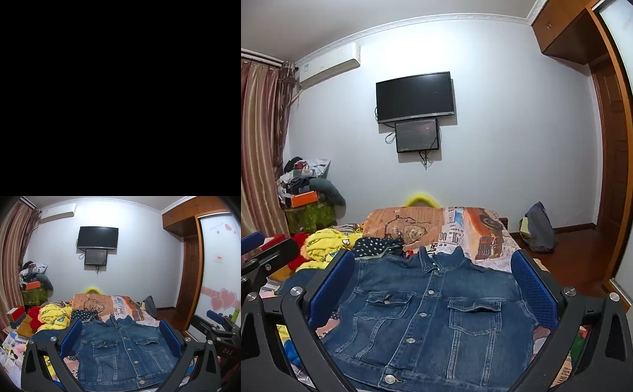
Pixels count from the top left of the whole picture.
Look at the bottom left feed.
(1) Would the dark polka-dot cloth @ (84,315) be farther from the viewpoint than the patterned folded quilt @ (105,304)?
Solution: No
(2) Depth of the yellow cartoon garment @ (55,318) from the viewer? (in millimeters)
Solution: 551 millimeters
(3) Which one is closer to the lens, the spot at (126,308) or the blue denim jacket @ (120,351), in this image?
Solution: The blue denim jacket @ (120,351)
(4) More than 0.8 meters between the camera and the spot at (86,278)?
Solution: Yes
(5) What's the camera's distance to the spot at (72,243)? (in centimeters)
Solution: 138.5 centimeters
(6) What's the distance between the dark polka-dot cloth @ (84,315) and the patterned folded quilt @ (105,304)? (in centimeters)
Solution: 36.0 centimeters
